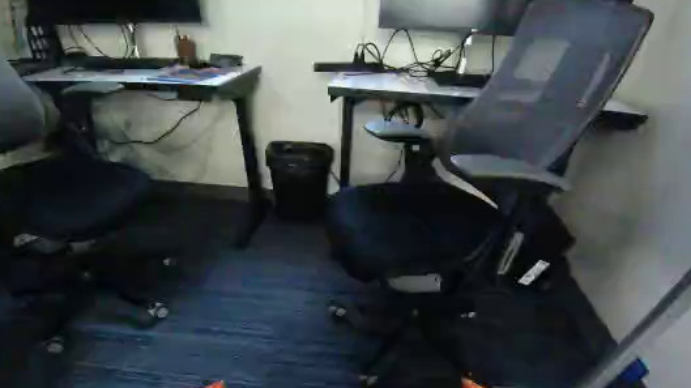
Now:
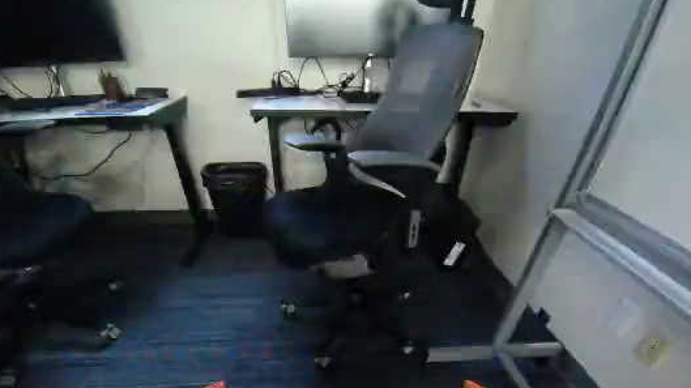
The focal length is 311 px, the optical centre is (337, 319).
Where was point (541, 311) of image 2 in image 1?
[639, 363]
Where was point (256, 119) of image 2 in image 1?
[332, 98]
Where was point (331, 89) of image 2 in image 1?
[420, 67]
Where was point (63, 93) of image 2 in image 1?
[138, 54]
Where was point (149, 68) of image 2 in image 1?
[226, 32]
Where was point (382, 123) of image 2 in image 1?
[483, 114]
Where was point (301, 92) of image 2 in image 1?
[385, 68]
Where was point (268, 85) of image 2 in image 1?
[350, 59]
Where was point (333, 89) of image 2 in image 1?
[423, 68]
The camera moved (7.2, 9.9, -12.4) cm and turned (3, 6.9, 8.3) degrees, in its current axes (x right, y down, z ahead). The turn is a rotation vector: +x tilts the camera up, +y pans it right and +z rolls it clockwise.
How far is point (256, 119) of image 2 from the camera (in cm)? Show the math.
In image 1: (332, 98)
Lens distortion: small
Corrected for the turn = (332, 98) rotated by (-3, -6.9, -8.3) degrees = (265, 124)
Disparity in x = 265 - 256 = 9 px, too small to triangulate
Depth by eye ≈ 134.5 cm
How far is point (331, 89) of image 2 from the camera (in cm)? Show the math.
In image 1: (420, 67)
Lens distortion: small
Corrected for the turn = (420, 67) rotated by (-3, -6.9, -8.3) degrees = (345, 91)
Disparity in x = 345 - 331 = 14 px
Pixels from centre = 345 - 337 = 8 px
Depth = (focal length * move right - pixels from centre * move ahead) / disparity = (311 * 7.2 - 8 * (-12.4)) / 14 = (2239.2 - (-99.2)) / 14 = 2338.4 / 14 = 167.0 cm
